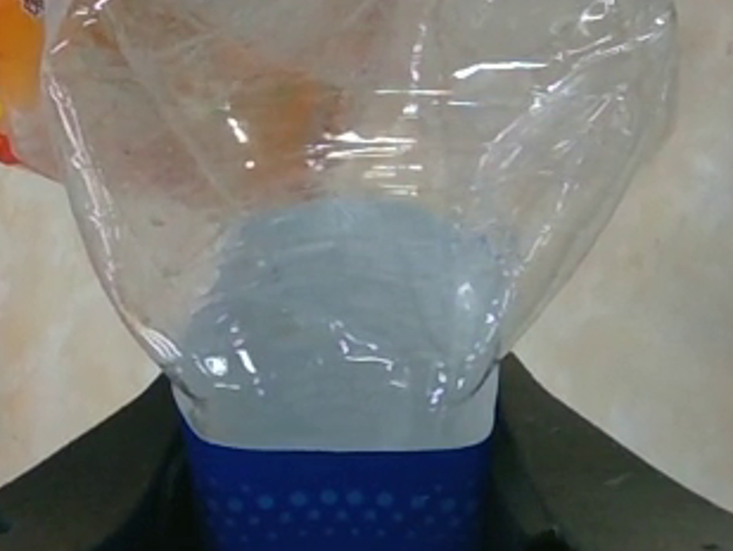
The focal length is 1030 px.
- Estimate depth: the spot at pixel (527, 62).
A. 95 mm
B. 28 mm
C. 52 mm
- A
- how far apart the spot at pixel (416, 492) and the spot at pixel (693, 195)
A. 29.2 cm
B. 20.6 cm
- B
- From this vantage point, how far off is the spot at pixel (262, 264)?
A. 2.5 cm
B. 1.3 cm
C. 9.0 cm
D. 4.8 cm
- C
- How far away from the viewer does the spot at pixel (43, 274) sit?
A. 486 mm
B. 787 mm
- A
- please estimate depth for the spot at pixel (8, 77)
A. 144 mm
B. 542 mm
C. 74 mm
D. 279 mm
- D
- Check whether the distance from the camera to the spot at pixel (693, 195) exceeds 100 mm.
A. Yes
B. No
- A
